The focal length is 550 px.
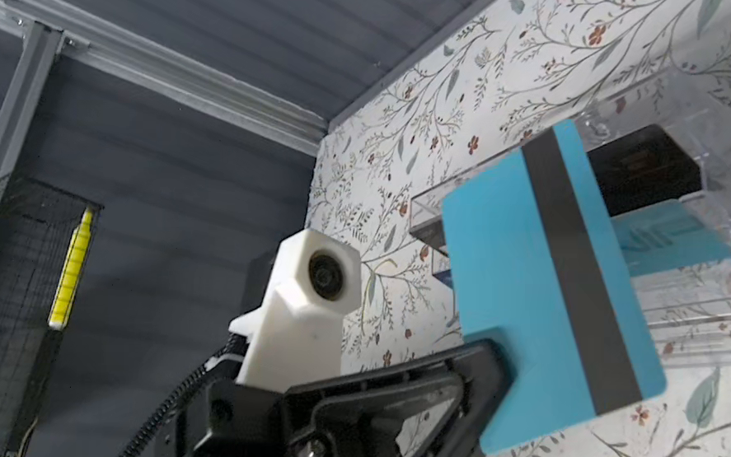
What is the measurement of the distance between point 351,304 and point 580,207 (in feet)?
0.40

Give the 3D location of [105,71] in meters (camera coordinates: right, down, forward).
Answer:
(-0.343, -0.200, 0.820)

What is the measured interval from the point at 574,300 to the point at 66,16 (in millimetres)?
808

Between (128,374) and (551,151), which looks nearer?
(551,151)

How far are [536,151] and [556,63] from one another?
1.011 feet

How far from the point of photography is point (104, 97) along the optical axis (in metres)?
0.81

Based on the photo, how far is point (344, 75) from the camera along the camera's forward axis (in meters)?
0.81

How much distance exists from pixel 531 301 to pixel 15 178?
0.72 m

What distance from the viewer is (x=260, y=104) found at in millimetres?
886

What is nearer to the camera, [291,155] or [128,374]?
[128,374]

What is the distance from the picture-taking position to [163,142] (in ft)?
2.74

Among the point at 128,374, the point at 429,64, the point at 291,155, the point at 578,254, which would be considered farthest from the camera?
the point at 291,155

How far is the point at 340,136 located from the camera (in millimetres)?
820

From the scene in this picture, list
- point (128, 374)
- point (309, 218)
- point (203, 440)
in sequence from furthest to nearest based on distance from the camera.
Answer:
point (309, 218) > point (128, 374) > point (203, 440)

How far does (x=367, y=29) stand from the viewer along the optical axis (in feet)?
2.31

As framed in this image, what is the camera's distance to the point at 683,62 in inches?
12.92

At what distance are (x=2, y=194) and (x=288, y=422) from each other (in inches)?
26.19

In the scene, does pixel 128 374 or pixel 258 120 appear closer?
pixel 128 374

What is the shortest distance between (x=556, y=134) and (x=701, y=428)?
0.19 metres

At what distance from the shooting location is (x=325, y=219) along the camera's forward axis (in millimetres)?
782

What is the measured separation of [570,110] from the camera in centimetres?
41.0

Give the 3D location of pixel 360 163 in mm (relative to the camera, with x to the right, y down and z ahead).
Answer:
(-1, -79, 733)

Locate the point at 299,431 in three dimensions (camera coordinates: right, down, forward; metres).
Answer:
(-0.019, 0.061, 0.180)
